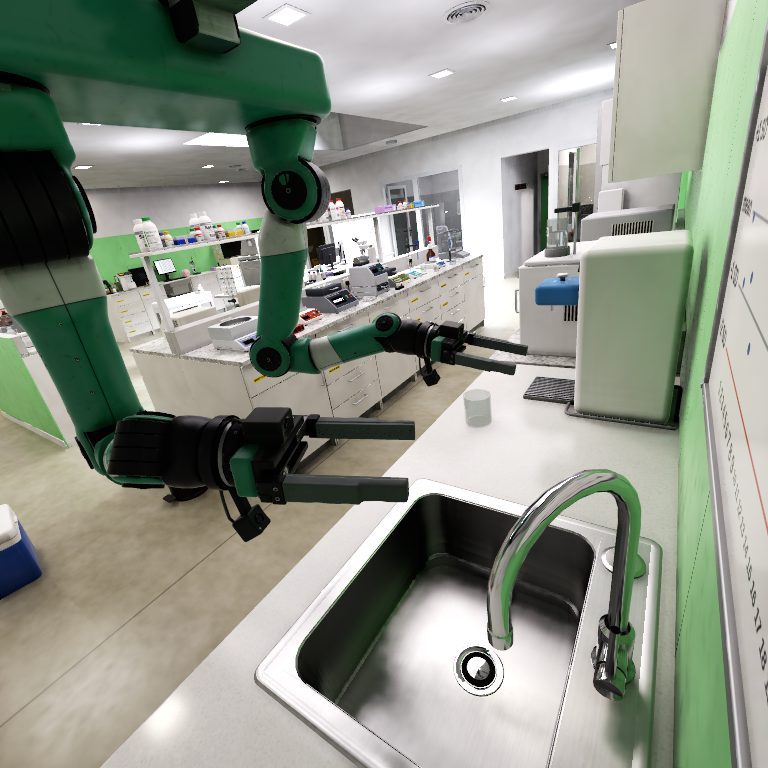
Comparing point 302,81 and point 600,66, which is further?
point 600,66

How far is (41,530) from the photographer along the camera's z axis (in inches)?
101.02

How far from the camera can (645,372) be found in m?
1.021

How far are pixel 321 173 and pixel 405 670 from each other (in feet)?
3.005

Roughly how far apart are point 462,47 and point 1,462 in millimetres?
5378

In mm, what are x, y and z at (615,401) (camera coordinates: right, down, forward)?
(629, 48, 1091)

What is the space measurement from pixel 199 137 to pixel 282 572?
562.2 centimetres

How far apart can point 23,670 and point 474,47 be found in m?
4.951

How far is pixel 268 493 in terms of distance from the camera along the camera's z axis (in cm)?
32.2

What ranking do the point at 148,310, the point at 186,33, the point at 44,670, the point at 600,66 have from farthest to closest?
the point at 148,310, the point at 600,66, the point at 44,670, the point at 186,33

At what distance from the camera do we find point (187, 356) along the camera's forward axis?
249.0 cm

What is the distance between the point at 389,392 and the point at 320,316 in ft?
3.194

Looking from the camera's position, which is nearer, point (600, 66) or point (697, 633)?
point (697, 633)

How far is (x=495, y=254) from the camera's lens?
7.707 metres

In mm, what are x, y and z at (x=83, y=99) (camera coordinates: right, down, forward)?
(-317, -300, 423)

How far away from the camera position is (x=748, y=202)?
40.3 centimetres

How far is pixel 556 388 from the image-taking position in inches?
51.52

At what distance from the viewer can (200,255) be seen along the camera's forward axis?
9013 mm

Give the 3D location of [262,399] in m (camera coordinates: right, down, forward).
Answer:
(-0.711, 0.091, 2.349)

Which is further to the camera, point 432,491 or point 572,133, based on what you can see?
point 572,133

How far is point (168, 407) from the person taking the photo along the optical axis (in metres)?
2.957

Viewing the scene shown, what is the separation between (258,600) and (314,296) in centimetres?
203.6

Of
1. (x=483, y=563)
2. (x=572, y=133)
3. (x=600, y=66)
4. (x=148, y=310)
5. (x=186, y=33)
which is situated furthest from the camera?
(x=148, y=310)
